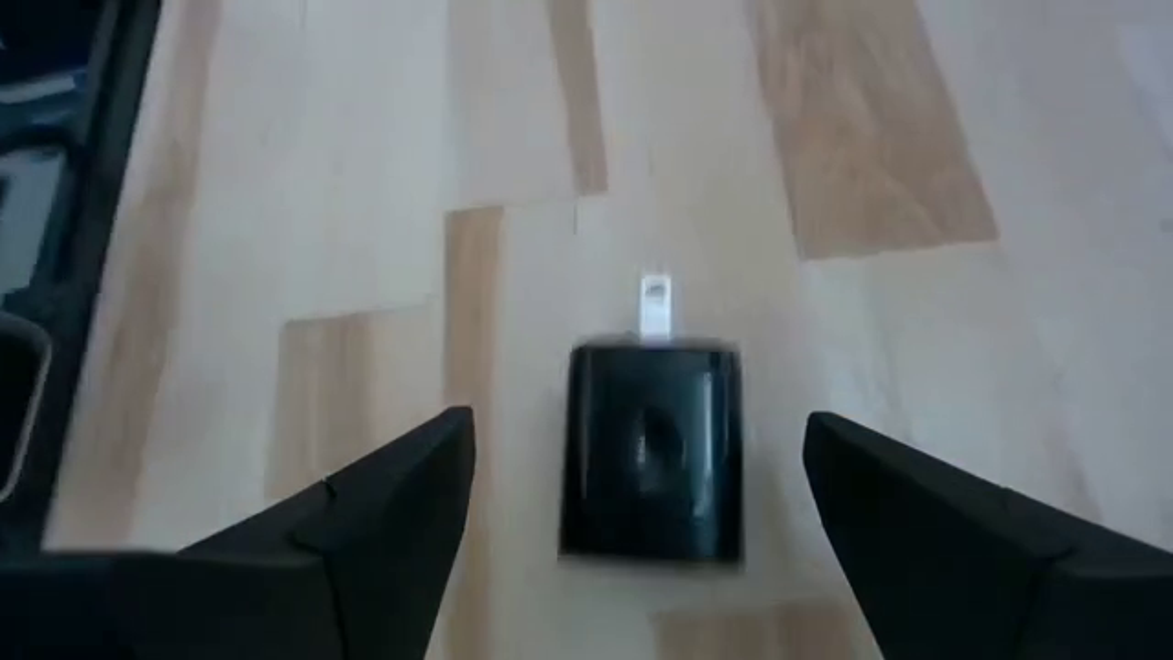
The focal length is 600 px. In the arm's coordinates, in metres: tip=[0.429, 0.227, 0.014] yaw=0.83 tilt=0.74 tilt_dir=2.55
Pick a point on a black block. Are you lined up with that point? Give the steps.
Black block: pixel (653, 450)
Where the gripper would land if it went straight down: (644, 434)
Error right in the picture: about 0.001 m
Error up in the picture: about -0.004 m
Picture right, in the arm's axes = (cos(yaw), sin(yaw)) = (cos(0.83), sin(0.83)) = (0.675, 0.738)
Picture up, in the arm's axes = (-sin(yaw), cos(yaw)) = (-0.738, 0.675)
Move = error right * picture right + error up * picture up = 0.001 * (0.675, 0.738) + (-0.004) * (-0.738, 0.675) = (0.004, -0.002) m
Goal = tip + move = (0.429, 0.227) + (0.004, -0.002) = (0.433, 0.225) m
Distance to move = sqrt(0.004^2 + (-0.002)^2) = 0.004 m
Lined up (within 0.02 m)? 0.004 < 0.02, so yes
